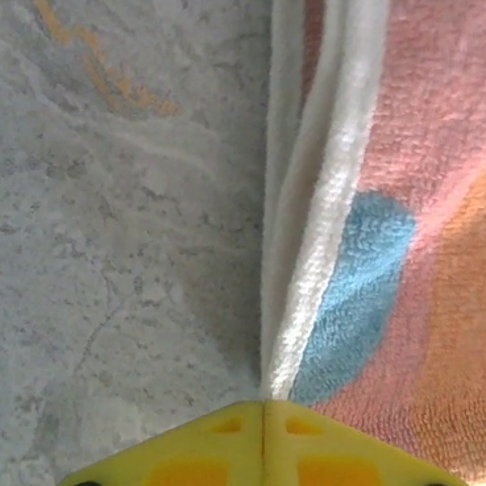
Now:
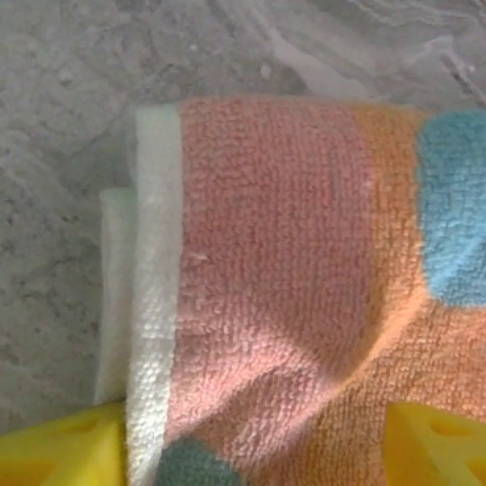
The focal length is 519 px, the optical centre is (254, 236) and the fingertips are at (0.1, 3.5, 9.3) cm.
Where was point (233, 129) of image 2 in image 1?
out of view
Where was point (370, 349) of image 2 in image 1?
out of view
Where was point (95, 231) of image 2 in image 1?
[273, 10]
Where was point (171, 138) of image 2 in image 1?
out of view
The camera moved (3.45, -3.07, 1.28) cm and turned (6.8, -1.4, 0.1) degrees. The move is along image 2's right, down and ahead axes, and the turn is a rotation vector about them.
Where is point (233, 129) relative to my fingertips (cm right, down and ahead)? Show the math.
Same point in image 1: out of view, so can't triangulate
Depth ≈ 8.0 cm
Right of the camera = (x - centre x) × depth / focal length = (233 - 254) × 8.0 / 519 = -0.3 cm
Down from the camera = (y - centre y) × depth / focal length = (129 - 236) × 8.0 / 519 = -1.6 cm
Offset = (right, down, depth) - fingertips = (-0.3, -1.6, 8.0) - (0.1, 3.5, 9.3) = (-0.4, -5.1, -1.3) cm
Is that point where the fingertips would close? no
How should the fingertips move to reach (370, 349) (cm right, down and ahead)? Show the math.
Same point in image 1: out of view, so can't triangulate
Depth ≈ 9.1 cm
Right of the camera = (x - centre x) × depth / focal length = (370 - 254) × 9.1 / 519 = 2.0 cm
Down from the camera = (y - centre y) × depth / focal length = (349 - 236) × 9.1 / 519 = 2.0 cm
Offset = (right, down, depth) - fingertips = (2.0, 2.0, 9.1) - (0.1, 3.5, 9.3) = (1.9, -1.5, -0.2) cm
Is that point where the fingertips would close? maybe
